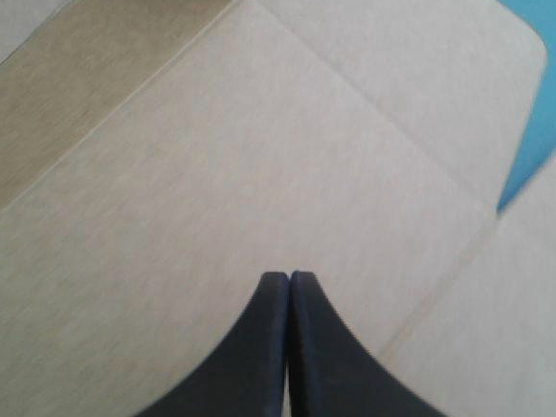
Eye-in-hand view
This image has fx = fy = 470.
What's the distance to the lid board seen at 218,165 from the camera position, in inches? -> It's roughly 11.0 in from the lens.
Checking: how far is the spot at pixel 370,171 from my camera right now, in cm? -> The depth is 27.7 cm.
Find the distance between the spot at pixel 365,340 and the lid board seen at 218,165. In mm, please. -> The distance is about 126 mm.
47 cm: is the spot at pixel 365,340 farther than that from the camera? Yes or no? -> no
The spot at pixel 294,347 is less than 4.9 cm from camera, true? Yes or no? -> no
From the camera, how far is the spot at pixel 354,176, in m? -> Depth: 0.276 m.
